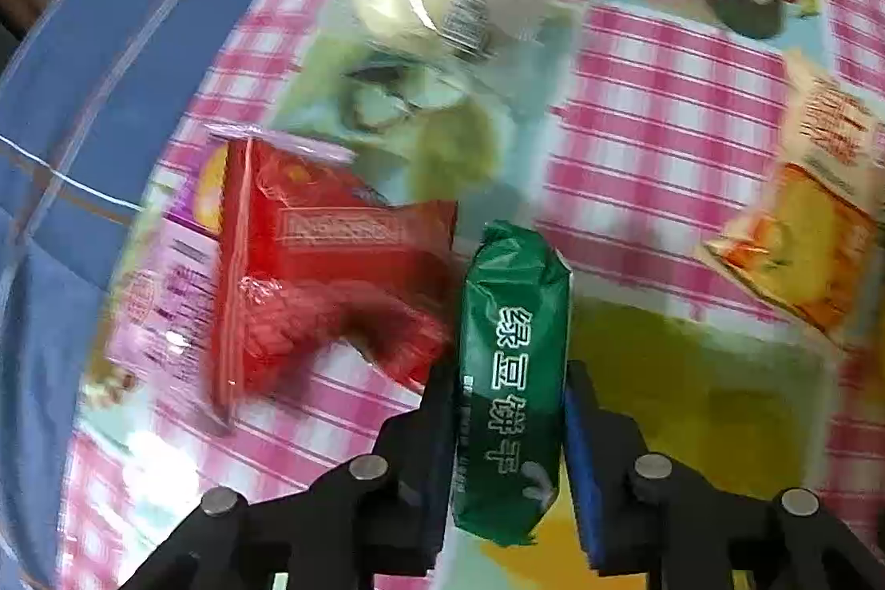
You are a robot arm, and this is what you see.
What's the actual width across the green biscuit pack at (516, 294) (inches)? ~0.9 inches
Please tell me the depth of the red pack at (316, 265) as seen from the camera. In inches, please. ~4.6 inches
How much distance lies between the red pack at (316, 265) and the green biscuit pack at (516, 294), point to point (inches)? ~2.0 inches
